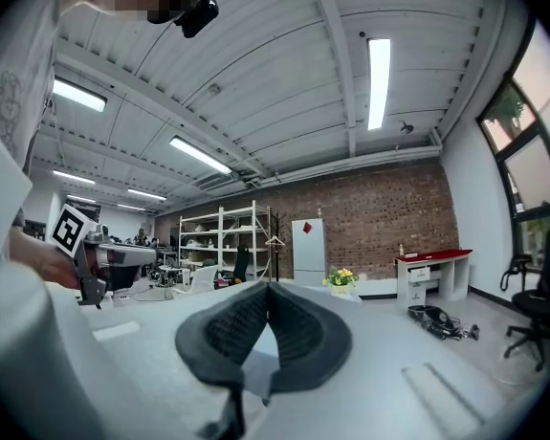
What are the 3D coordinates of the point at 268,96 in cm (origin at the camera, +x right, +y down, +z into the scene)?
(-7.6, -155.3, 145.2)

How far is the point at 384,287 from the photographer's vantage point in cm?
221.7

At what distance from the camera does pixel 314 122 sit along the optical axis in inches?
76.18

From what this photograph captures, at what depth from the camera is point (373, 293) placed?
7.521 ft

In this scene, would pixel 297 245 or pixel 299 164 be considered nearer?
pixel 297 245

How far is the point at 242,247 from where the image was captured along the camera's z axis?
271.4 cm

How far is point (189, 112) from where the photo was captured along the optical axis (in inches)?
59.44

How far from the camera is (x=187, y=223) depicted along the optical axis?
467.7 cm

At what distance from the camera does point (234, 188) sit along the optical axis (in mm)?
3766

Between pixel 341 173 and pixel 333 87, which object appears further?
pixel 341 173

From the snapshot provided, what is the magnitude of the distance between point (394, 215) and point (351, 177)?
1137 millimetres

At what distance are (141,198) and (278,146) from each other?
17.481 feet

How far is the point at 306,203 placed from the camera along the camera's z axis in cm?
311.9

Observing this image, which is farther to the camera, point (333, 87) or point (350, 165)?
point (350, 165)

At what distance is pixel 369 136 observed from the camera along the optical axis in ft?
7.001

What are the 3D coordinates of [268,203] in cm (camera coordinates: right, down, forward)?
(-16.5, -41.6, 356.0)

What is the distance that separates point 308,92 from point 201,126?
1555 millimetres

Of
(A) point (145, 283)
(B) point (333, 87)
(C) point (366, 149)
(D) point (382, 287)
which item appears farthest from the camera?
(A) point (145, 283)

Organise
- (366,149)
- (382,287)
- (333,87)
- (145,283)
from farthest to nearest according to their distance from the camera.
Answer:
(145,283) > (366,149) > (382,287) > (333,87)

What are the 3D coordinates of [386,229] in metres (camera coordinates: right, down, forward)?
(2.095, 0.195, 2.331)

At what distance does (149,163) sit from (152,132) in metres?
1.163

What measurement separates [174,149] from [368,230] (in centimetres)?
406.7

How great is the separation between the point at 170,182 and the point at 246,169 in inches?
95.46
